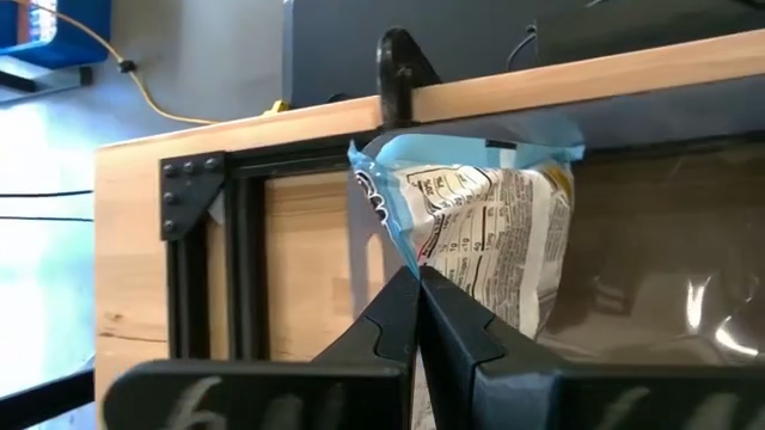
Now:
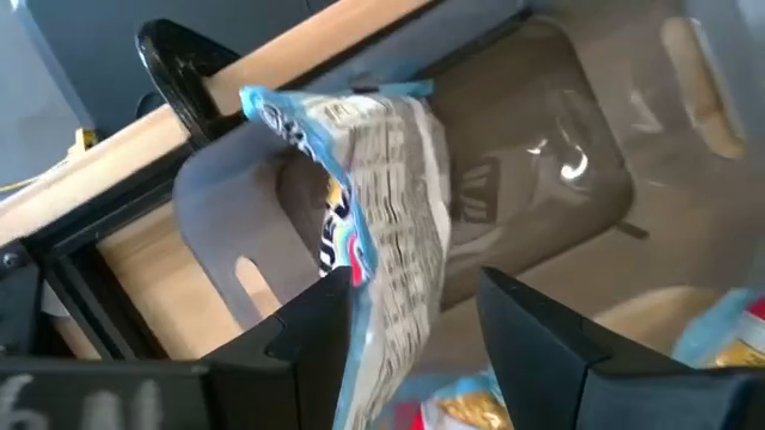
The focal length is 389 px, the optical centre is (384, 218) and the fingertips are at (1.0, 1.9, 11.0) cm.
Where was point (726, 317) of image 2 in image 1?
out of view
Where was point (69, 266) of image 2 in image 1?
[243, 186]
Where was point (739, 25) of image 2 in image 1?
out of view
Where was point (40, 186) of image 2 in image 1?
[249, 122]
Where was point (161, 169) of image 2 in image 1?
[345, 143]
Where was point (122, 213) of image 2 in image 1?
[300, 164]
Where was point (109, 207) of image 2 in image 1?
[293, 155]
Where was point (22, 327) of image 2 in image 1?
[192, 215]
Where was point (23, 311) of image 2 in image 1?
[198, 203]
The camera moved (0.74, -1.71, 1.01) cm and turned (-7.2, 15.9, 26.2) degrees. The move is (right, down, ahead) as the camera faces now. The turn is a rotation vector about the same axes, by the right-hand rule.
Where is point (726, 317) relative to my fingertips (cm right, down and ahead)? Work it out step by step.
In image 1: out of view, so can't triangulate
Depth ≈ 20.1 cm
Right of the camera ≈ 17.9 cm
Down from the camera ≈ 5.2 cm
From the fingertips = (right, down, depth) − fingertips = (17.9, 5.2, 20.1) − (1.0, 1.9, 11.0) = (16.9, 3.3, 9.1) cm
Would closing now pinch that exact spot? no
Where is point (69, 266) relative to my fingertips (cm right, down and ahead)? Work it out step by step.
In image 1: (243, 186)
Lens distortion: small
Corrected for the turn = (243, 186) rotated by (7.2, -15.9, -26.2) degrees = (94, 233)
Shift in y = 233 − 266 = -33 px
Pixels from centre = 233 − 218 = 15 px
Depth = (focal length × move down − pixels from centre × move ahead) / shift = (389 × (-1.71) − 15 × 1.01) / (-33) = (-665.19 − 15.15) / (-33) = -680.34 / (-33) = 20.6 cm
Right of the camera ≈ -16.9 cm
Down from the camera ≈ 2.6 cm
From the fingertips = (right, down, depth) − fingertips = (-16.9, 2.6, 20.6) − (1.0, 1.9, 11.0) = (-17.9, 0.7, 9.6) cm
Would closing now pinch that exact spot? no
